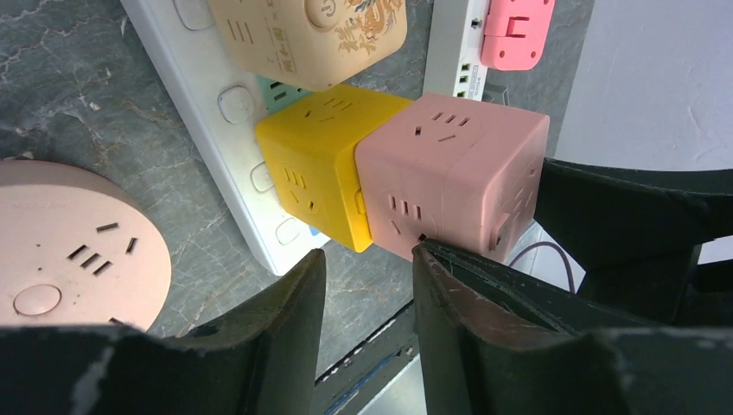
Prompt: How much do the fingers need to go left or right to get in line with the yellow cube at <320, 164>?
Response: Roughly 0.8 inches to the left for the yellow cube at <320, 164>.

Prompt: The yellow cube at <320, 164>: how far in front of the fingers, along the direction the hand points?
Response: Approx. 1.4 inches.

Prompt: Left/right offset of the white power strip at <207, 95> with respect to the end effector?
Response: 2.8 inches to the left or so.

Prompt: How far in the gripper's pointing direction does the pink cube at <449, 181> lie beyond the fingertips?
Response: 0.3 inches forward.

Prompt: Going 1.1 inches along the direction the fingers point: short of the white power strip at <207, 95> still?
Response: Yes

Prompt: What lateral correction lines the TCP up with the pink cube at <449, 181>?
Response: Approximately 1.1 inches to the right.

